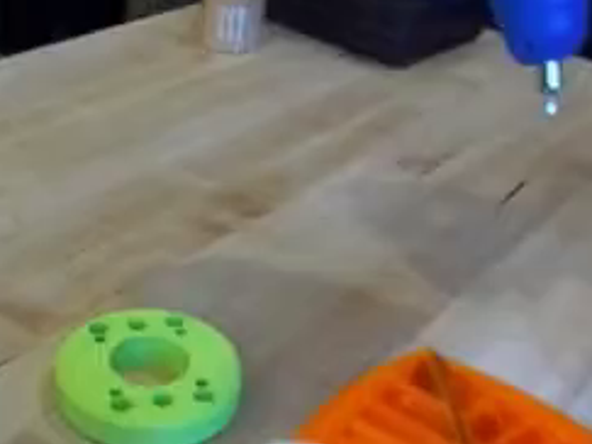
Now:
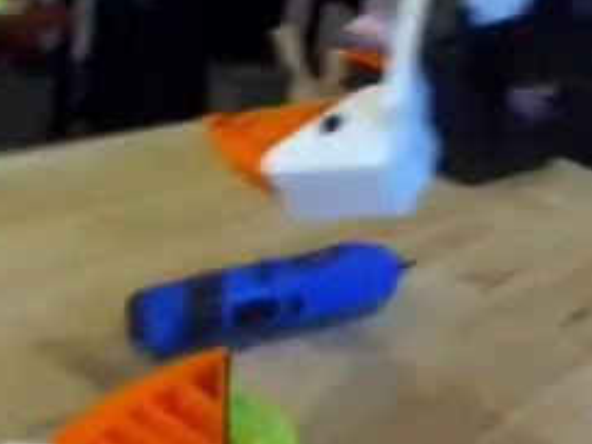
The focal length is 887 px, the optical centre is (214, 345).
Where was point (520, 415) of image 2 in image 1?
[461, 303]
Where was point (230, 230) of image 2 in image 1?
[150, 144]
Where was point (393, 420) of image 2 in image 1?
[336, 324]
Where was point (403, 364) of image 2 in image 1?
[341, 264]
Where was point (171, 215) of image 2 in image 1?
[87, 135]
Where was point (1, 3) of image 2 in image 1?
out of view
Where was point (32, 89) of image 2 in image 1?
out of view
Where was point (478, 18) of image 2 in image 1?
out of view
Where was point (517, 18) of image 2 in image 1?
out of view
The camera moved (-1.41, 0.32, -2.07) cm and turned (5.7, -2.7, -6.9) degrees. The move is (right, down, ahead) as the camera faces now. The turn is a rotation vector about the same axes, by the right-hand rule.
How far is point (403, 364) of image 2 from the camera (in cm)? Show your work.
Same point in image 1: (341, 264)
Lens distortion: small
Without the rotation = (341, 264) rotated by (-5.7, 2.7, 6.9) degrees = (387, 370)
Shift in x = 387 - 403 = -16 px
Pixels from centre = 387 - 214 = 173 px
Depth = (focal length * move right - pixels from centre * move ahead) / shift = (887 * (-1.41) - 173 * (-2.07)) / (-16) = (-1250.67 - (-358.11)) / (-16) = -892.56 / (-16) = 55.8 cm
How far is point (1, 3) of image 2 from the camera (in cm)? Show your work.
Same point in image 1: out of view, so can't triangulate
Estimated depth: about 158.5 cm
